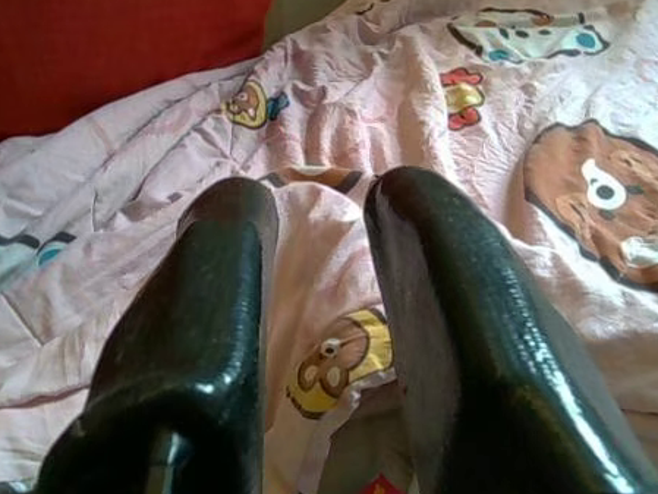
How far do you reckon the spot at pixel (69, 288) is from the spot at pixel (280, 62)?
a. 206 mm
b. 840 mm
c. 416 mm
c.
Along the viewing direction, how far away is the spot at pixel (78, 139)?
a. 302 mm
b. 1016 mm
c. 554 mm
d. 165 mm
c.
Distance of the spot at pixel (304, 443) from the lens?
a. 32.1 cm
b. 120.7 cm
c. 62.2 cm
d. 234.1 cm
a.
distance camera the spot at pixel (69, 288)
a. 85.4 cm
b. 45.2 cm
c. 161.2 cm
b.
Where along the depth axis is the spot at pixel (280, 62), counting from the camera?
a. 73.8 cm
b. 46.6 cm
a.
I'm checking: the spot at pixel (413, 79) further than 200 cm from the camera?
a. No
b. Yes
a.
